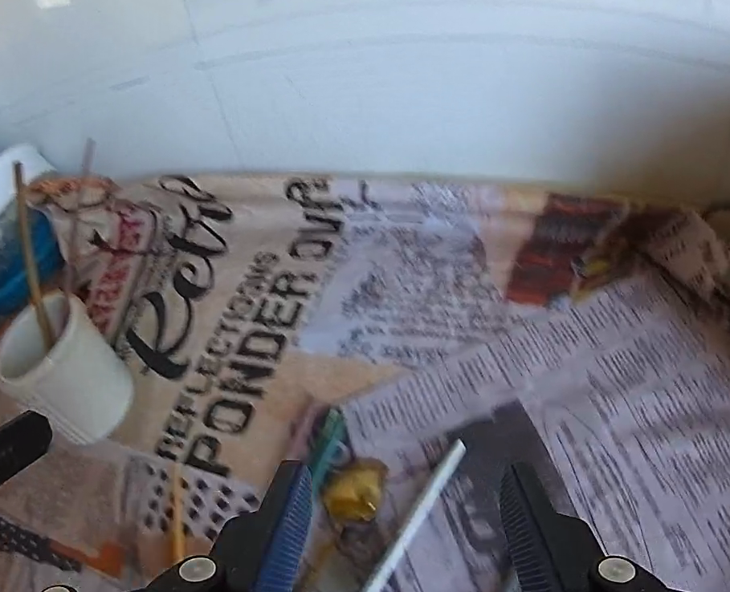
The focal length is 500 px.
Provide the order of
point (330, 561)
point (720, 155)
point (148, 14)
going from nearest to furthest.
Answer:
1. point (330, 561)
2. point (720, 155)
3. point (148, 14)

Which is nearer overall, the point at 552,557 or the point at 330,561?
the point at 552,557

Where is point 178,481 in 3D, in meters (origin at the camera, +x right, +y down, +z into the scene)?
(-0.133, 0.126, 0.313)

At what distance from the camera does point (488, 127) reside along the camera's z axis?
372mm

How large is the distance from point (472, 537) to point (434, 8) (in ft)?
1.15

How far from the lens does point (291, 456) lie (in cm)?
31.1

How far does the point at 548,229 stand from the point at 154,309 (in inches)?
14.43

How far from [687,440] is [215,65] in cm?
46.9

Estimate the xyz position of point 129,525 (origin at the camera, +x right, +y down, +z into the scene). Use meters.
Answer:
(-0.169, 0.155, 0.294)

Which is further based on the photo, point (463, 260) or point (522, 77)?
point (463, 260)

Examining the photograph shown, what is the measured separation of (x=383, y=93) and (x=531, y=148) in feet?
0.41

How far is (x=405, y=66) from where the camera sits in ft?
1.17

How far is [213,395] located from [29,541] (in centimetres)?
20.4

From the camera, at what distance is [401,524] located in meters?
0.27

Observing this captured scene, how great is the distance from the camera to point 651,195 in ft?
1.18

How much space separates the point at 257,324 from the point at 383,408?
13.6cm

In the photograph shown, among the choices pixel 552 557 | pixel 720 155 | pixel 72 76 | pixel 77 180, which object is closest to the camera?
pixel 552 557

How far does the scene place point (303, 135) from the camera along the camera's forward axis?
1.407ft

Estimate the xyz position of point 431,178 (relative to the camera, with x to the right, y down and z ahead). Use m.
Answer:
(0.056, -0.103, 0.420)

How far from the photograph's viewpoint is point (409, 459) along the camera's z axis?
0.967ft

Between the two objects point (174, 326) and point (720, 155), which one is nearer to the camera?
point (720, 155)

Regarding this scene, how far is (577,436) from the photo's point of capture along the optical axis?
11.00 inches

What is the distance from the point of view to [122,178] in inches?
20.71
